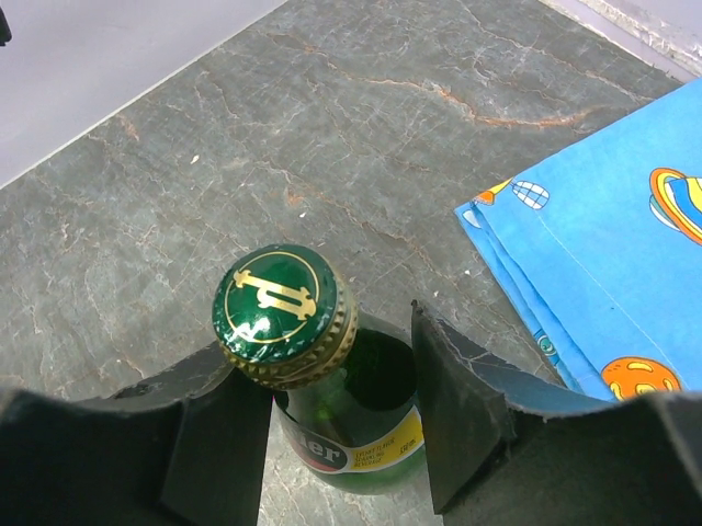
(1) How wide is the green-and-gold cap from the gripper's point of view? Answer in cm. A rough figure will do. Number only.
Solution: 3
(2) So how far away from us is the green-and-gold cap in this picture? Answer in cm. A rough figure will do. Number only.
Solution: 9
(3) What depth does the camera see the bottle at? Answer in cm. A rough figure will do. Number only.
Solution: 10
